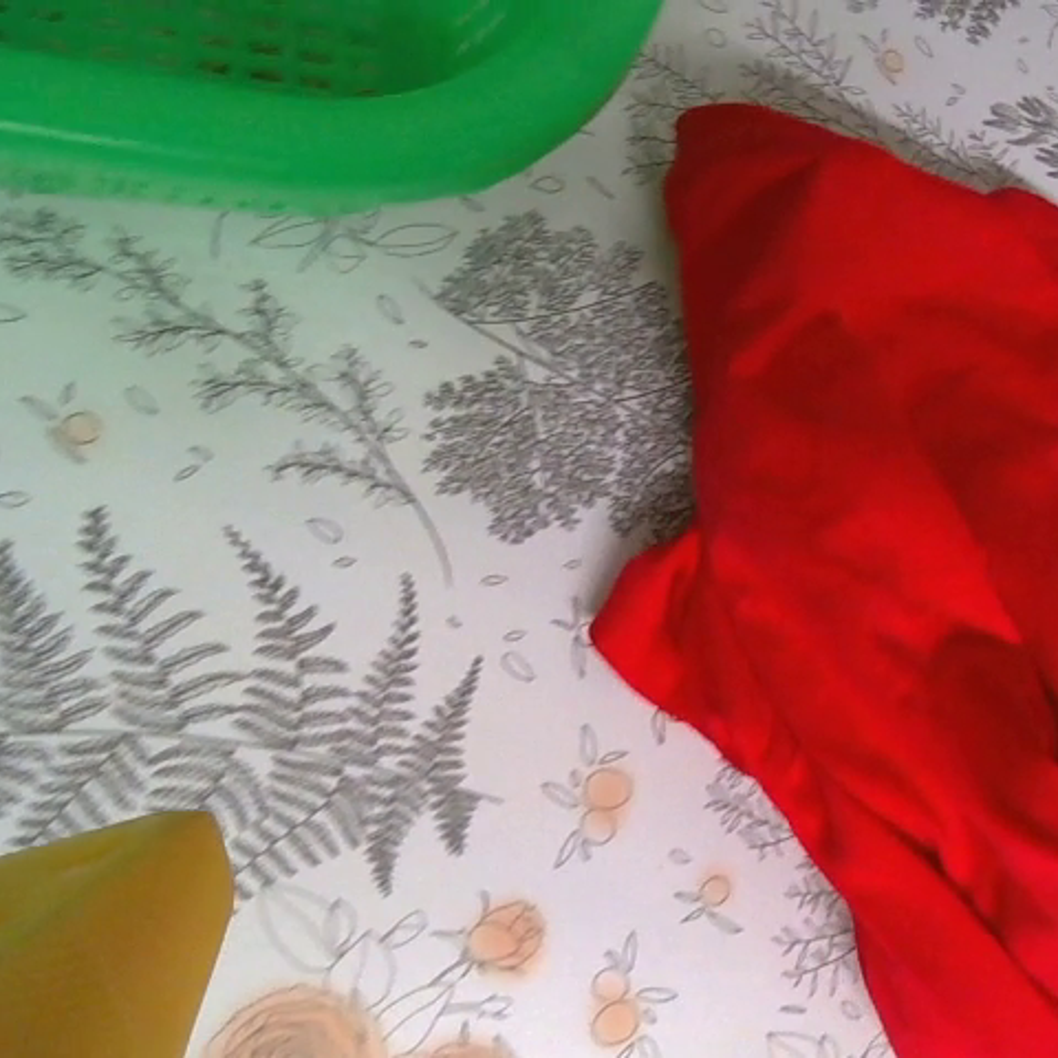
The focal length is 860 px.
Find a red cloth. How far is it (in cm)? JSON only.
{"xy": [898, 616], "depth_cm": 20.6}
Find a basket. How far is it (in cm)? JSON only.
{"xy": [236, 104], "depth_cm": 12.8}
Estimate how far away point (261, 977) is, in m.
0.201
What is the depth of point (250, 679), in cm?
20.6
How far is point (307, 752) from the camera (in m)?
0.208
